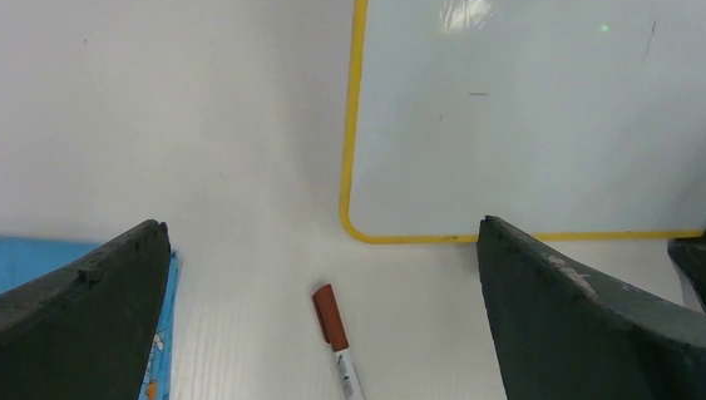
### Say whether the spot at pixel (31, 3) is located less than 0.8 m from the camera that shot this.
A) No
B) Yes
B

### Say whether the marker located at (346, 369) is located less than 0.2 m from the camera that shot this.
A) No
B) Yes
A

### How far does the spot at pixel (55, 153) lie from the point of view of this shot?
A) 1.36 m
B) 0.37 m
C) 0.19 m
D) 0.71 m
B

